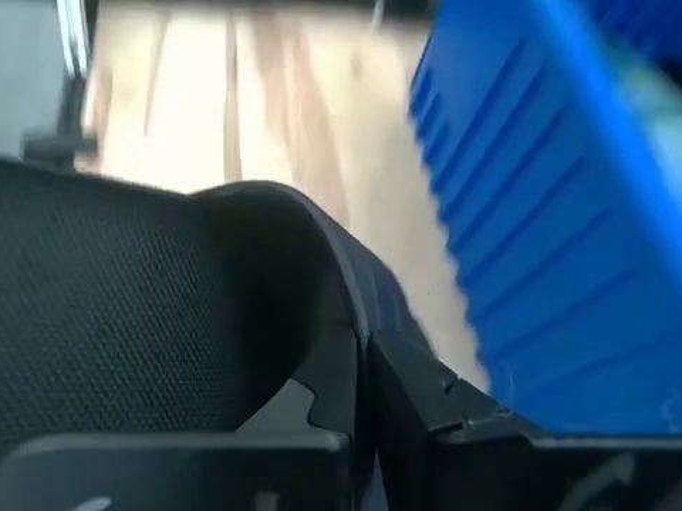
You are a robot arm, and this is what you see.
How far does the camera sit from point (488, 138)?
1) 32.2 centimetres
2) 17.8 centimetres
1) 32.2 centimetres
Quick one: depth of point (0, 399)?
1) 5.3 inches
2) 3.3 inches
1) 5.3 inches
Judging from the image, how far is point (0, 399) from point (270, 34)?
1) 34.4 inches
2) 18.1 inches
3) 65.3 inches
2) 18.1 inches
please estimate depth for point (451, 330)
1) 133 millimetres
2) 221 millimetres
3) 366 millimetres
3) 366 millimetres
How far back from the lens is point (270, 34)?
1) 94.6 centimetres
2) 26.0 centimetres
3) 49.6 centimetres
3) 49.6 centimetres
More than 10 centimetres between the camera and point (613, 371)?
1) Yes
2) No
1) Yes
